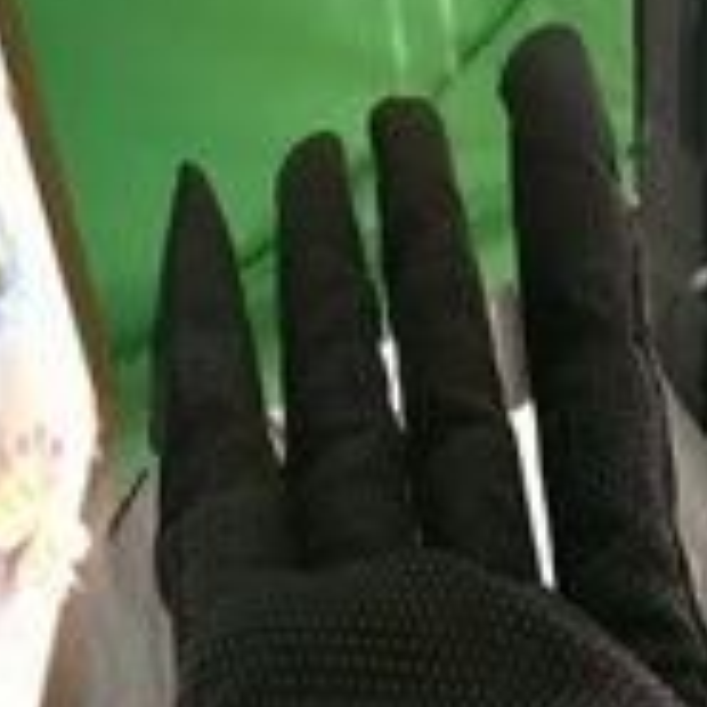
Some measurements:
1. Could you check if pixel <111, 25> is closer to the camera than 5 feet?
yes
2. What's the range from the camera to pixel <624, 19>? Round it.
5 feet
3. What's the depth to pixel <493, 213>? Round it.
5 feet
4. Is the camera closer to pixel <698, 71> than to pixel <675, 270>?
yes
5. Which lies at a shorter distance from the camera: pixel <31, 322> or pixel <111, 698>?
pixel <31, 322>
